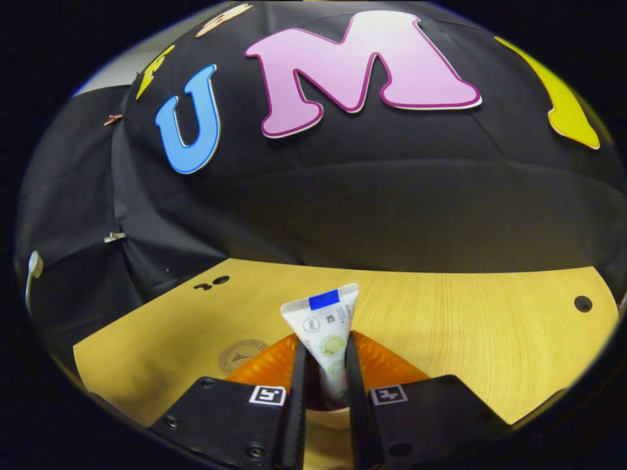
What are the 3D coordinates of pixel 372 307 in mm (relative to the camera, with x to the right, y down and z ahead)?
(94, 131, 308)

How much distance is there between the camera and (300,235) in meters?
0.46

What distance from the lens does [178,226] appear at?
67.9 centimetres

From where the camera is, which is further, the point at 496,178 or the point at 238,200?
the point at 238,200

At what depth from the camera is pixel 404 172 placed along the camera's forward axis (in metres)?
0.28

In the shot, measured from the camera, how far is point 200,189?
0.51 meters

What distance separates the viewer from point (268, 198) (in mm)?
431

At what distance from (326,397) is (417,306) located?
245 millimetres

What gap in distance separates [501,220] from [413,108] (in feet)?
0.78

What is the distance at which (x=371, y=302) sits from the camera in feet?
1.05

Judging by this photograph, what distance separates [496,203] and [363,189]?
222 millimetres

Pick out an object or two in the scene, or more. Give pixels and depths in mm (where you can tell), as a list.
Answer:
- toothpaste (323, 333): 111 mm
- wooden desktop (493, 326)

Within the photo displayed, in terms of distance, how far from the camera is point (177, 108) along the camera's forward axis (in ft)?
1.23

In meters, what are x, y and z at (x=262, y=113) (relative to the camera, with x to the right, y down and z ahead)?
(-0.095, -0.251, 0.315)

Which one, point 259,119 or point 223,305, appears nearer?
point 259,119

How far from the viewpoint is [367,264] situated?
42.1cm

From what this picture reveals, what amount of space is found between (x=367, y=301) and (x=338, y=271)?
5.64 inches
